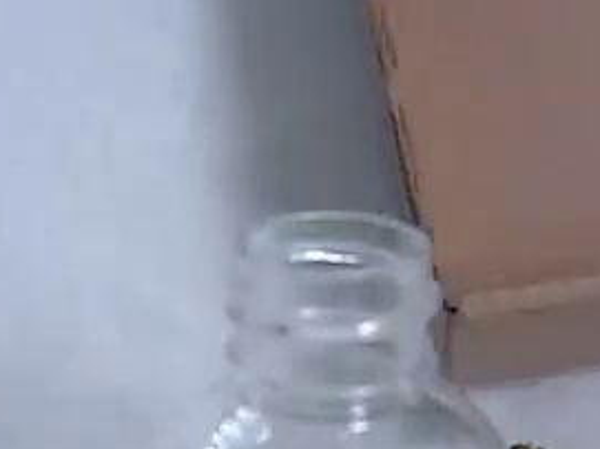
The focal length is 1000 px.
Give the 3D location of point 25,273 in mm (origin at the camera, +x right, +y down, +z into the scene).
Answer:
(-61, 11, 221)

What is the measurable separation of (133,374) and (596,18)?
129 mm

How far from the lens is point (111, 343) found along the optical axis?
0.21 meters

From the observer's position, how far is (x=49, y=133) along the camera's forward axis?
233 millimetres

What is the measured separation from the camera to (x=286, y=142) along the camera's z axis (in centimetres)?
22.3

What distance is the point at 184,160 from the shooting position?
0.740 feet

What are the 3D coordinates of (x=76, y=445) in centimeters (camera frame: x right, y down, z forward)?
(-4.7, 4.6, 20.6)

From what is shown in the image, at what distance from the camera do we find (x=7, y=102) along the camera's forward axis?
23.8cm

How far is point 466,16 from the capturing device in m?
0.23

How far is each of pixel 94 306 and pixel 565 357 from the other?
9.9 cm

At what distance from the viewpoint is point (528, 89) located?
22.3cm

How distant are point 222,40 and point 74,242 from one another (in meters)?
0.06

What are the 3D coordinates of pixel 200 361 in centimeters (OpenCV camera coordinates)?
(-2.1, 2.9, 20.8)

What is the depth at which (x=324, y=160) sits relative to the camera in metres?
0.22

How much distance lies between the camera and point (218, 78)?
0.23 m

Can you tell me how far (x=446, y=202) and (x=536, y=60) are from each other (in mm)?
39
